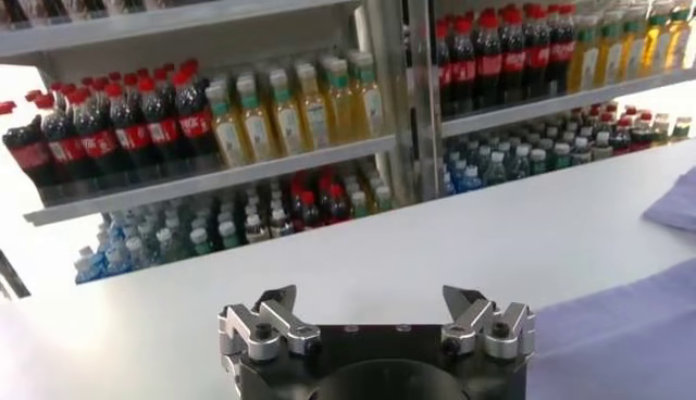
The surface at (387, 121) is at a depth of 91.4 centimeters.
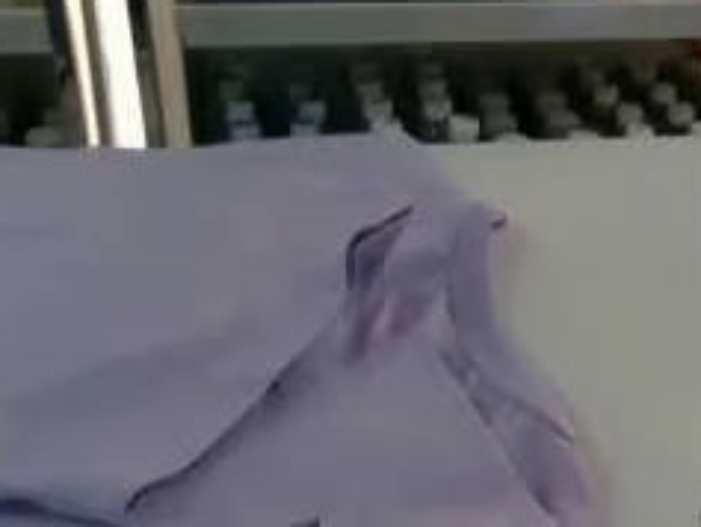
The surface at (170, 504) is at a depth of 25.7 centimeters.
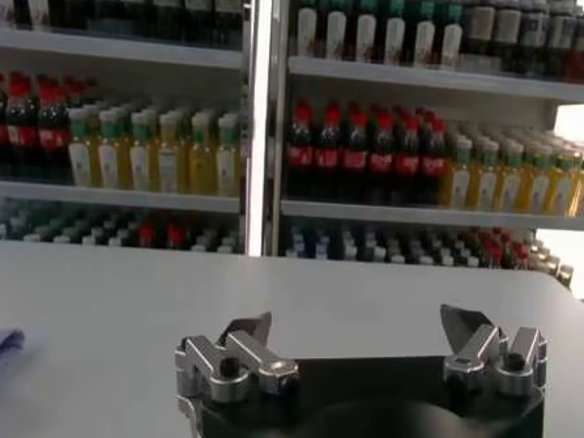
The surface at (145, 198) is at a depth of 115.9 centimeters.
